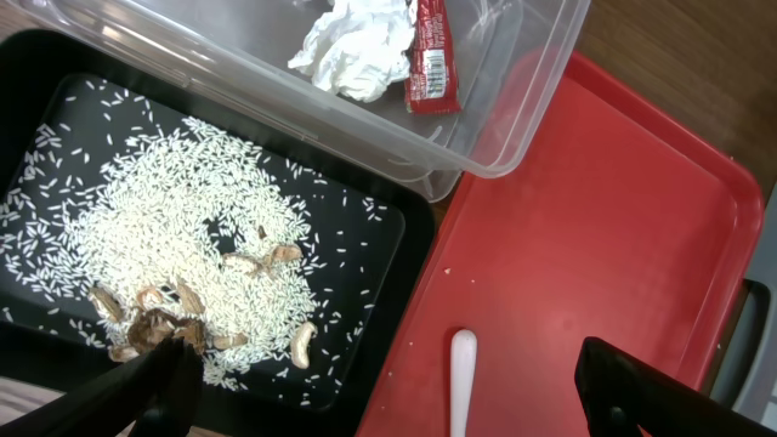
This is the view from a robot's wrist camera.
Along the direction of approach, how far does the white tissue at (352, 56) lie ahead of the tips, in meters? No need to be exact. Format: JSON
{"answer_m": 0.21}
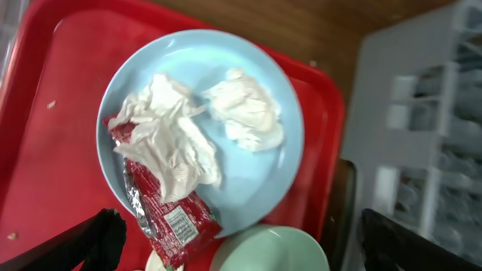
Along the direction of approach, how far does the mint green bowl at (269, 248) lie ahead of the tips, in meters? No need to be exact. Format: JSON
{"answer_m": 0.11}
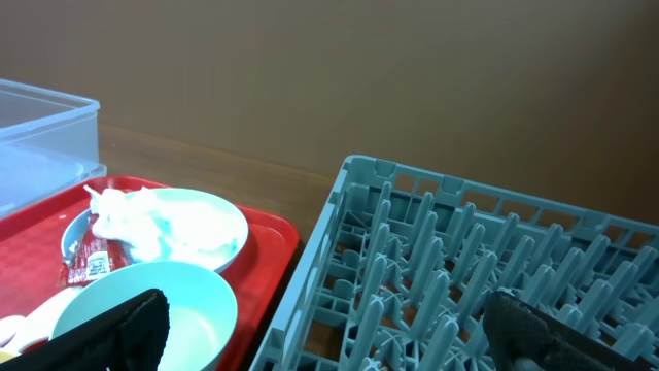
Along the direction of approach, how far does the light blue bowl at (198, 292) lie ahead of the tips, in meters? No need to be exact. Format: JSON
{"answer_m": 0.16}
